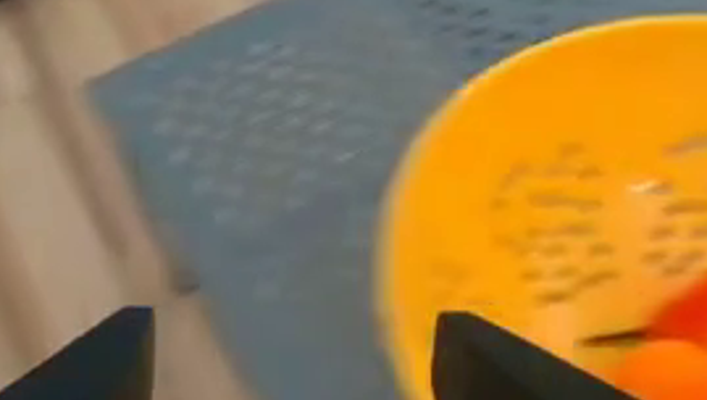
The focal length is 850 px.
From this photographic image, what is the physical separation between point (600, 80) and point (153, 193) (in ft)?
0.49

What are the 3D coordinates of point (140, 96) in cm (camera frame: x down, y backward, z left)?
(-4.0, -31.8, 8.2)

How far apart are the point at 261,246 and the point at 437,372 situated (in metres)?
0.17

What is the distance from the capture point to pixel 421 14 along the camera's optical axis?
13.38 inches

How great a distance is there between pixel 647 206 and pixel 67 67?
16.20 inches

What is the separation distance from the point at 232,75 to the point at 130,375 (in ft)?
0.83

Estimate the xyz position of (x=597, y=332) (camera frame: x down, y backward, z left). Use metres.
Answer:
(0.037, -0.250, -0.067)

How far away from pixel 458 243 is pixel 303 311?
0.198ft

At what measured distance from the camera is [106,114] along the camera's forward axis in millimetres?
314

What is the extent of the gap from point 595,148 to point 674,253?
38mm

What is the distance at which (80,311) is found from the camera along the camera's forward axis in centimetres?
43.8

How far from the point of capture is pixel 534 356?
3.74 inches

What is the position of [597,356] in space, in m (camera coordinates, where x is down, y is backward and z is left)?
(0.043, -0.247, -0.066)

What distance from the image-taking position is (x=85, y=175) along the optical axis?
0.49 m

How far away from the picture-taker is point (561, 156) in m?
0.25

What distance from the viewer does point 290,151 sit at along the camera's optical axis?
0.30 metres

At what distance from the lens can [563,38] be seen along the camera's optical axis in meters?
0.23

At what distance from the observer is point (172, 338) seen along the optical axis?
1.403 feet
